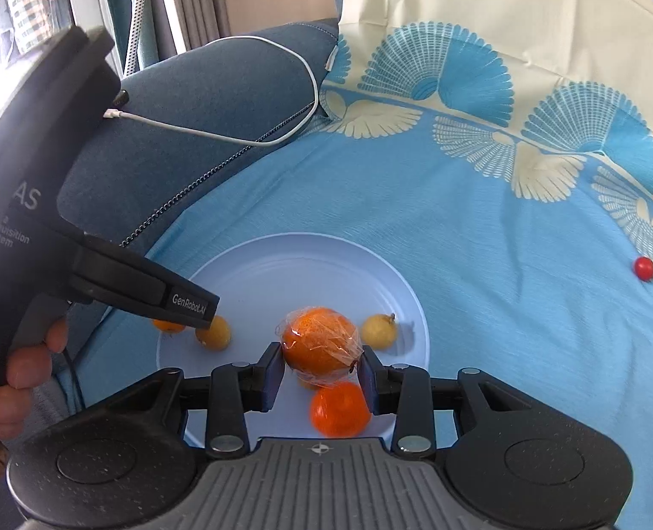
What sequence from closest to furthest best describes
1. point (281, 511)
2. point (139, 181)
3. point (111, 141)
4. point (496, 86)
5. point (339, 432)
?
point (281, 511) → point (339, 432) → point (111, 141) → point (139, 181) → point (496, 86)

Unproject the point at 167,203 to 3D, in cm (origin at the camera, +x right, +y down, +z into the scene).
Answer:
(-16.8, -6.7, 30.4)

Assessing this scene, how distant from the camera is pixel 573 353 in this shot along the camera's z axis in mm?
210

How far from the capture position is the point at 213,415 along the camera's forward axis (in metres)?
0.066

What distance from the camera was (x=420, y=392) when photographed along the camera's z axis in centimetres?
7.8

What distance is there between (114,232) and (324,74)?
1.369ft

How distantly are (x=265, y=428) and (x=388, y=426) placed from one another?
8.0 cm

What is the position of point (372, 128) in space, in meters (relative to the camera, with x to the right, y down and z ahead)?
(0.072, -0.215, 0.468)

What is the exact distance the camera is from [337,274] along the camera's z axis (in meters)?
0.267

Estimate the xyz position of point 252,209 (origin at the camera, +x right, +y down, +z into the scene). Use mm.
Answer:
(-82, -62, 345)

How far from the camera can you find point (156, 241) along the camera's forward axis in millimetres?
307

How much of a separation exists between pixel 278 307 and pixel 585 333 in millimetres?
284

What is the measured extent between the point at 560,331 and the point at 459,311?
103 mm

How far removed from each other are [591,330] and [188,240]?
418 mm

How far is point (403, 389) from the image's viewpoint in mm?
81

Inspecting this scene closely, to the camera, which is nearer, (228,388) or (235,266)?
(228,388)

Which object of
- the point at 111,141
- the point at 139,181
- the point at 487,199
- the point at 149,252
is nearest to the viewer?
the point at 111,141

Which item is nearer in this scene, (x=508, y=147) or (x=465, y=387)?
(x=465, y=387)

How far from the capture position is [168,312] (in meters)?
0.128

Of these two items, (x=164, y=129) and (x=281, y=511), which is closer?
(x=281, y=511)

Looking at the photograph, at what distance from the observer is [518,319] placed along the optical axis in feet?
0.787

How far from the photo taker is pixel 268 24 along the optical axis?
698mm

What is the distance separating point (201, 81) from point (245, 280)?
0.803 ft
